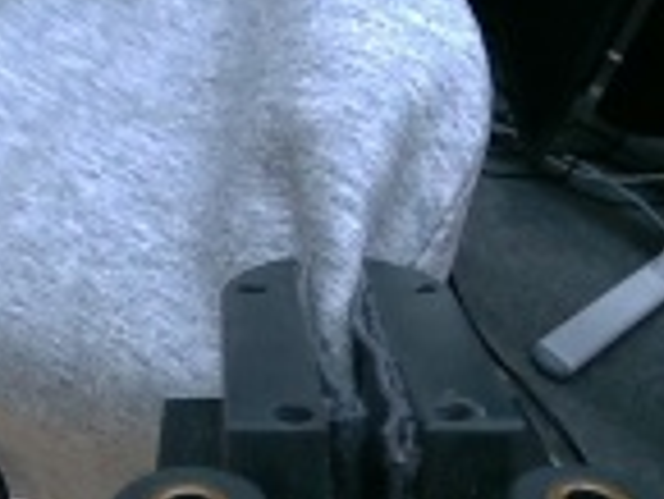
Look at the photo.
pixel x=661, y=395 distance from viewpoint (metres)	1.536
sensor-to-pixel x=116, y=359 distance (metres)	0.130
pixel x=565, y=176 depth estimate (metres)	1.922
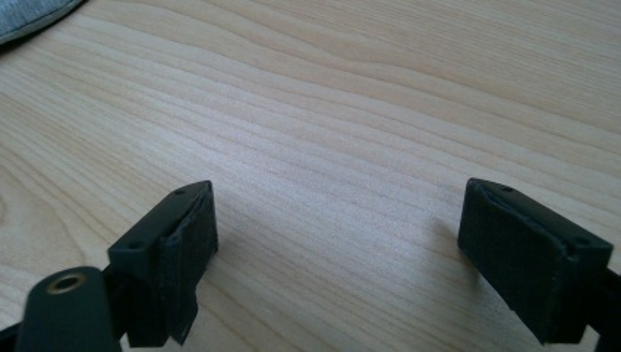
pixel x=353, y=302 distance from viewpoint (metres)	0.098
sensor-to-pixel x=158, y=188 distance (metres)	0.117
pixel x=163, y=71 depth estimate (metres)	0.142
